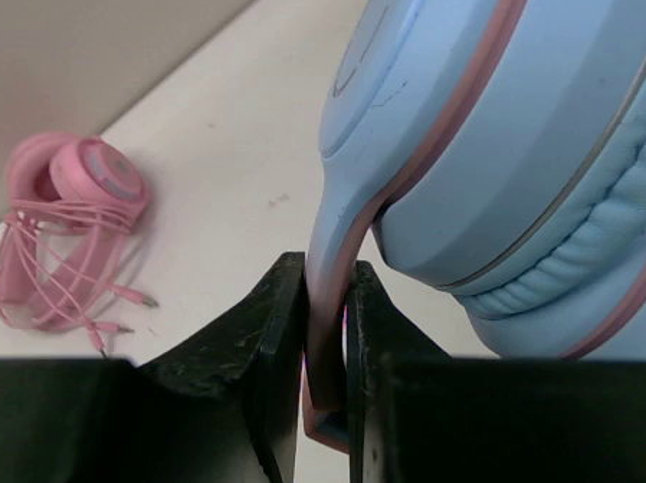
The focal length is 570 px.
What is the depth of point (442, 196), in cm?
9.5
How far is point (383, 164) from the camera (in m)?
0.096
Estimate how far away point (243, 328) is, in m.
0.095
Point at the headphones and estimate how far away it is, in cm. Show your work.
Pixel: (72, 187)
Endpoints: (70, 328), (93, 138)
Apparent size = sqrt((93 - 70)**2 + (328 - 138)**2) = 191 px
Actual size ~ 19.5 cm
Distance = focal length * actual size / apparent size = 570 * 19.5 / 191 = 58.2 cm
